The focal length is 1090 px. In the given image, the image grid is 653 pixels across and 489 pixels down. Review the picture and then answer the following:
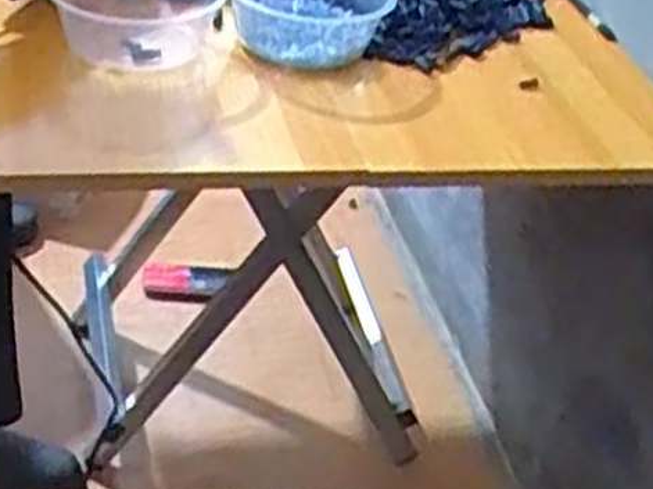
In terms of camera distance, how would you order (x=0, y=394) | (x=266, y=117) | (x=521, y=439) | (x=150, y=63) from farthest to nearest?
(x=521, y=439) > (x=0, y=394) > (x=150, y=63) > (x=266, y=117)

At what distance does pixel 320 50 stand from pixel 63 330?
53.0 cm

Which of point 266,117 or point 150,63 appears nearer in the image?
point 266,117

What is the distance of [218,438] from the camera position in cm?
126.4

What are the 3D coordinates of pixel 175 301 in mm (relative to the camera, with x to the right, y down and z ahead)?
(-198, 75, 1423)

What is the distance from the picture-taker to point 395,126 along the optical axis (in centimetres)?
85.6

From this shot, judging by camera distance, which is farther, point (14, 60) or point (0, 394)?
point (0, 394)

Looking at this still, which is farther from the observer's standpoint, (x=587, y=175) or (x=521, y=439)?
(x=521, y=439)

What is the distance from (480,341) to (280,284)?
257 millimetres

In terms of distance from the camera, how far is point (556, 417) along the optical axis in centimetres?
119.5

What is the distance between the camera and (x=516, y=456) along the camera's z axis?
4.099 feet

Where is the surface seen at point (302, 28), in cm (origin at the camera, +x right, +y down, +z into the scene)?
(-2.0, -18.3, 91.7)

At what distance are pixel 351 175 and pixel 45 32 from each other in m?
0.316

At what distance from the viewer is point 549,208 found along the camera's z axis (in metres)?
1.185

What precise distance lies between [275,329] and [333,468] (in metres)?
0.205

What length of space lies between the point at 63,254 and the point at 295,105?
749 mm

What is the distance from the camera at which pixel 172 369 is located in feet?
3.719

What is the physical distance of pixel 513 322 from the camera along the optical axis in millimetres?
1300

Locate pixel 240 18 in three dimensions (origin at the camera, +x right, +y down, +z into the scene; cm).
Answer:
(-7.2, -19.0, 90.5)

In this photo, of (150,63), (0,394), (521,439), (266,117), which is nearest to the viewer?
(266,117)

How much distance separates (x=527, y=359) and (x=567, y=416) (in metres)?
0.114

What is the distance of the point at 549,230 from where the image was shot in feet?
3.931

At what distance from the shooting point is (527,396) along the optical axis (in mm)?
1263
